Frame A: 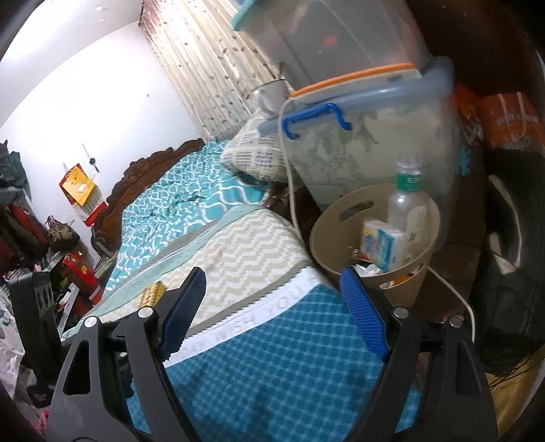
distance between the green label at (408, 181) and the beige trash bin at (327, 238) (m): 0.18
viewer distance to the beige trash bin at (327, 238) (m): 0.38
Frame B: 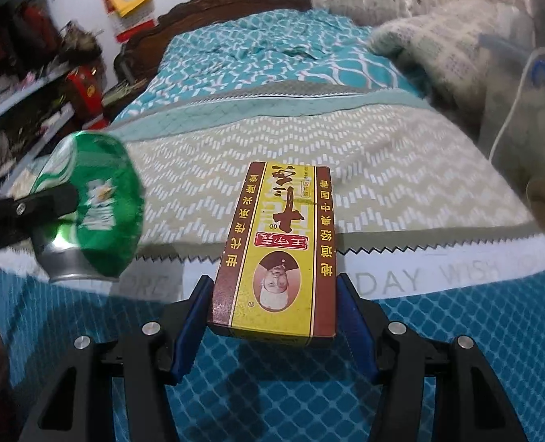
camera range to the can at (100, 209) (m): 0.13
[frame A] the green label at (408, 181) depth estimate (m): 0.26
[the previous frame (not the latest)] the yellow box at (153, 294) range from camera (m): 0.40
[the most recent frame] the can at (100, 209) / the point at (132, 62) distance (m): 2.21
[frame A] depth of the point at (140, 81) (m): 1.74
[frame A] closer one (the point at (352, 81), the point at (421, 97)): point at (421, 97)
